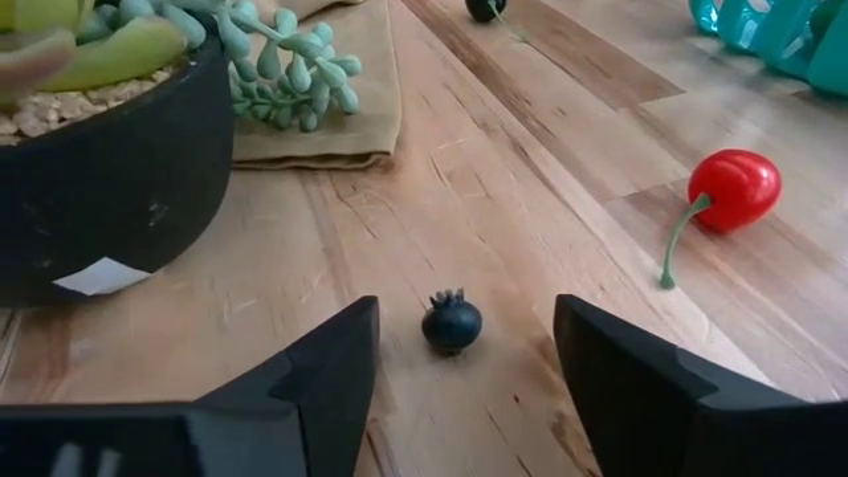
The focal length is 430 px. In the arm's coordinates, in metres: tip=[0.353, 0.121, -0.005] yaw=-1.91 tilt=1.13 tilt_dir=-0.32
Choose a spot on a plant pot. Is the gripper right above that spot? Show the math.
Plant pot: pixel (107, 172)
Going straight down, the gripper lands at: (473, 311)
Gap right in the picture ~ -0.076 m
Gap up in the picture ~ 0.008 m
Picture right, in the arm's axes = (cos(yaw), sin(yaw)) = (cos(-1.91), sin(-1.91)) = (-0.333, -0.943)
Picture up, in the arm's axes = (-sin(yaw), cos(yaw)) = (0.943, -0.333)
Move = gap right * picture right + gap up * picture up = -0.076 * (-0.333, -0.943) + 0.008 * (0.943, -0.333) = (0.033, 0.069) m
Goal = tip + move = (0.353, 0.121) + (0.033, 0.069) = (0.386, 0.190) m
Distance to move = sqrt(0.033**2 + 0.069**2) = 0.076 m
Lined up (within 0.02 m)? 0.076 >= 0.02, so no
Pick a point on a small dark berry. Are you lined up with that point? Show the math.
Small dark berry: pixel (452, 322)
Going straight down, the gripper lands at: (473, 311)
Gap right in the picture ~ -0.005 m
Gap up in the picture ~ -0.003 m
Picture right, in the arm's axes = (cos(yaw), sin(yaw)) = (cos(-1.91), sin(-1.91)) = (-0.333, -0.943)
Picture up, in the arm's axes = (-sin(yaw), cos(yaw)) = (0.943, -0.333)
Move = gap right * picture right + gap up * picture up = -0.005 * (-0.333, -0.943) + (-0.003) * (0.943, -0.333) = (-0.001, 0.006) m
Goal = tip + move = (0.353, 0.121) + (-0.001, 0.006) = (0.352, 0.127) m
Distance to move = sqrt((-0.001)**2 + 0.006**2) = 0.006 m
Lined up (within 0.02 m)? 0.006 < 0.02, so yes
